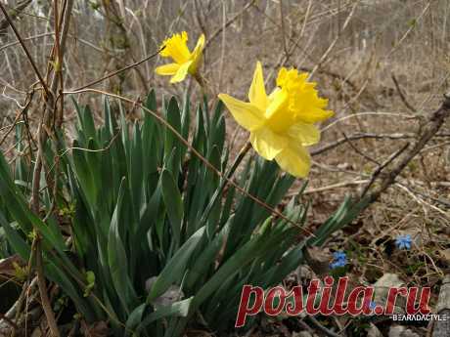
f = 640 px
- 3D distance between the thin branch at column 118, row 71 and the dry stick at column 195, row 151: 9.4 cm.
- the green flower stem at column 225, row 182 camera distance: 51.1 cm.
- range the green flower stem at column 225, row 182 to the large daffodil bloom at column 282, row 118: 7.4 cm.
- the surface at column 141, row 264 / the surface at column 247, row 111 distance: 16.8 cm.
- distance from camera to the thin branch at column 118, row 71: 47.9 cm.
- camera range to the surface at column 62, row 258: 48.7 cm.
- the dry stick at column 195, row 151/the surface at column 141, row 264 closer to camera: The dry stick at column 195, row 151.
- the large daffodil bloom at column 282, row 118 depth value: 47.4 cm.
